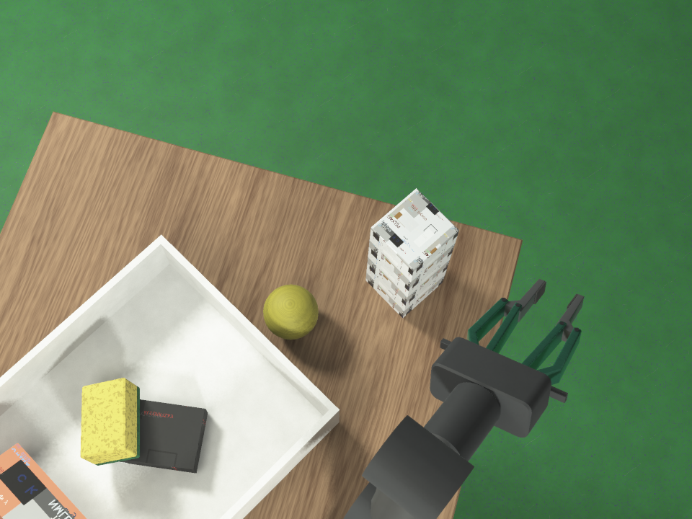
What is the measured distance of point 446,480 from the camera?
2.225ft

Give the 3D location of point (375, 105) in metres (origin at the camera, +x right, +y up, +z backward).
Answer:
(0.059, 0.313, -2.119)

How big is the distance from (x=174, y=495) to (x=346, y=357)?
26.1 centimetres

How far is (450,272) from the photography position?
131.3 centimetres

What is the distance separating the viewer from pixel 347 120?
82.94 inches

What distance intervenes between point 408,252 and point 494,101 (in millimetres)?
1074

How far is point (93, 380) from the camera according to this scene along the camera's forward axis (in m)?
1.258

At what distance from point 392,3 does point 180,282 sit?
1107mm

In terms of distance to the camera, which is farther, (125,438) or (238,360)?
(238,360)

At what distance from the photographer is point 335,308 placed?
129.5 centimetres

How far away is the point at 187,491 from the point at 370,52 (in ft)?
3.936

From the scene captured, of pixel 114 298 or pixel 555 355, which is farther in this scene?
pixel 555 355

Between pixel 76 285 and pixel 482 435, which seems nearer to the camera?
pixel 482 435

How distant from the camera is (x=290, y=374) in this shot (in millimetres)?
1208

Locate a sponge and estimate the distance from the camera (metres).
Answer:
[110,422], 1.176 metres

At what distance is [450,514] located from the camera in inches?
47.76

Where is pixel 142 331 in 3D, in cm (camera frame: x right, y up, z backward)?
(-25.0, -8.9, -127.9)

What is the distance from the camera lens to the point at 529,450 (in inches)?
74.35
